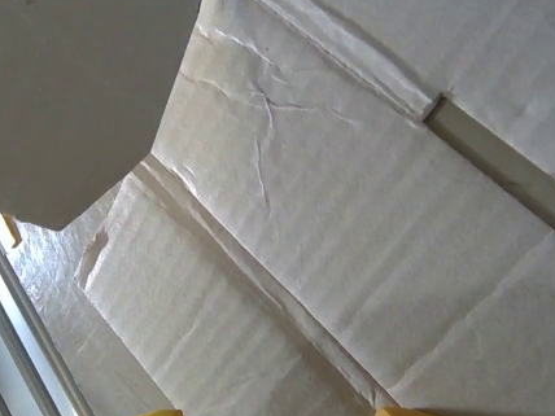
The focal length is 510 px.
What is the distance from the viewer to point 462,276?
77 mm

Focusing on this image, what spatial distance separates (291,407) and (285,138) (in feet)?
0.17

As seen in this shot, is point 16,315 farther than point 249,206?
Yes

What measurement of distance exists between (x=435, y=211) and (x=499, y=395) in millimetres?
30

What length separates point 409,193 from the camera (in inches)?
3.18

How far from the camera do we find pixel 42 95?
68mm

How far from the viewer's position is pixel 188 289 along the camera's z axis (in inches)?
4.37

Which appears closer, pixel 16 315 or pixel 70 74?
pixel 70 74

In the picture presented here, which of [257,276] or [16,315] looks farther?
[16,315]

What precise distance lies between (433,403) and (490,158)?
0.04 meters

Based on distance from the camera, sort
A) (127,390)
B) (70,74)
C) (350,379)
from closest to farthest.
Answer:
(70,74) → (350,379) → (127,390)

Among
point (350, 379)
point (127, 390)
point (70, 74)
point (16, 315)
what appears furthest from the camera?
point (16, 315)

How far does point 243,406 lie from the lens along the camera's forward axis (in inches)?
4.15

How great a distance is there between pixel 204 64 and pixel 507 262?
6.6cm

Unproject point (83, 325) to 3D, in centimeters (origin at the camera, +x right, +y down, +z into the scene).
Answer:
(-5.2, 3.2, 13.5)

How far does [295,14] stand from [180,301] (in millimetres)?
64

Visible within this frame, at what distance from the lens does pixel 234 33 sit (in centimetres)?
9.7

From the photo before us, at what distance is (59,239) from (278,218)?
0.238 ft

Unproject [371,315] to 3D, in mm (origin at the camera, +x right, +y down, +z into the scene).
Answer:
(16, 19, 86)

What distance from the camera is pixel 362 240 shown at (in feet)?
0.28

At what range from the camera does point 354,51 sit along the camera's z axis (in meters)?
0.08

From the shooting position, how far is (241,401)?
0.346 ft

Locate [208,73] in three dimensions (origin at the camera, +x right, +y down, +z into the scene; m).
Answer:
(-0.014, -0.026, 0.101)
